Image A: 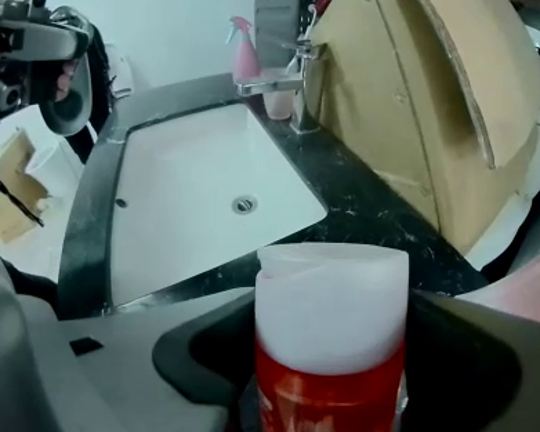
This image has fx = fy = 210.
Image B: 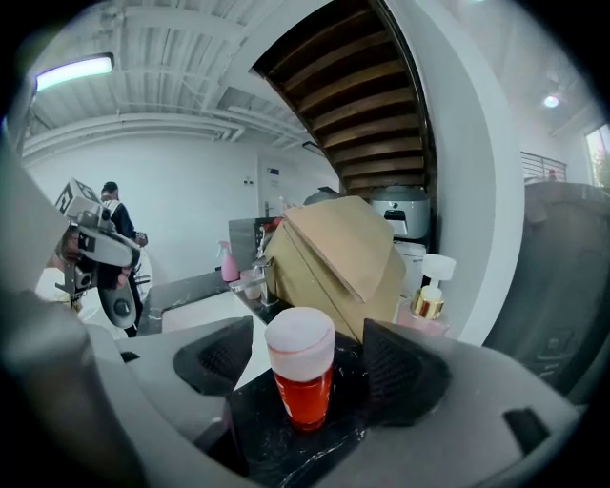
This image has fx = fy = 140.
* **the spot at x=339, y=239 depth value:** 34 cm.
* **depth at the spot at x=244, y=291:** 57 cm.
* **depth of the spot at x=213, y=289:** 57 cm.
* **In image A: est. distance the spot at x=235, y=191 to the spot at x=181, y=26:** 193 cm.
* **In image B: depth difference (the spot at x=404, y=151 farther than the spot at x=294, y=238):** 96 cm.
